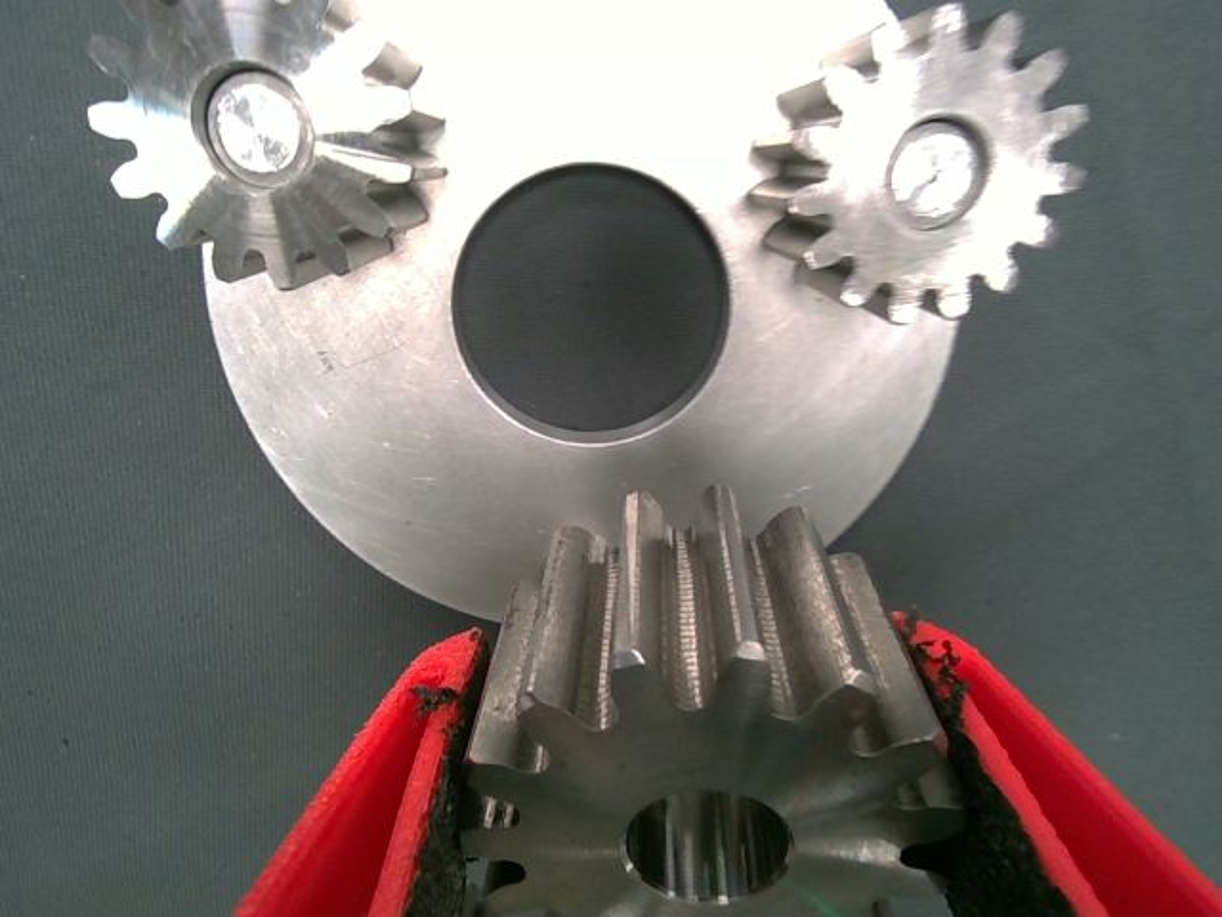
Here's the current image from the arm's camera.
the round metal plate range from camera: 13.8 centimeters
